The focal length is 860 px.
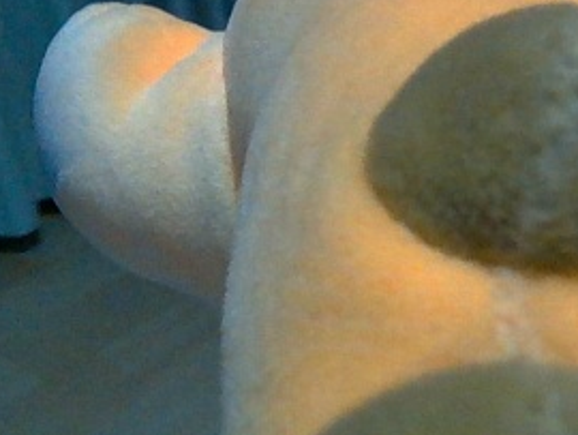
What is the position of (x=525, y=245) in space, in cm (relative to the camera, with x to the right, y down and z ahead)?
(1.8, 0.2, 6.3)

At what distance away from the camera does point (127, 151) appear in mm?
133

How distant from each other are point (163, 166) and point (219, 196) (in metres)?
0.011

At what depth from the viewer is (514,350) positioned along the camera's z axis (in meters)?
0.060

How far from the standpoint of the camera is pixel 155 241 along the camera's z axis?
13.2 centimetres

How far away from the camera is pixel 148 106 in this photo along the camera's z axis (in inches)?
5.25

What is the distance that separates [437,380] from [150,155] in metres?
0.078

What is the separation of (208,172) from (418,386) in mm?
68

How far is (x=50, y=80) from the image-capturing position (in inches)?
5.93

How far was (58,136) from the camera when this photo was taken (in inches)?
5.66

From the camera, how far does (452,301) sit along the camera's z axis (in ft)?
0.210

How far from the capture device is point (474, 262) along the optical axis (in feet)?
0.215

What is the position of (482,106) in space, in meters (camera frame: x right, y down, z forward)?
(0.015, -0.009, 0.065)

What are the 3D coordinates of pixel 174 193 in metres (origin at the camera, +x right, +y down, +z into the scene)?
(-0.016, -0.004, 0.127)

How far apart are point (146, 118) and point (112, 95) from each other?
0.034 feet

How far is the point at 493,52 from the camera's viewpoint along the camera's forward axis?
6.6 centimetres
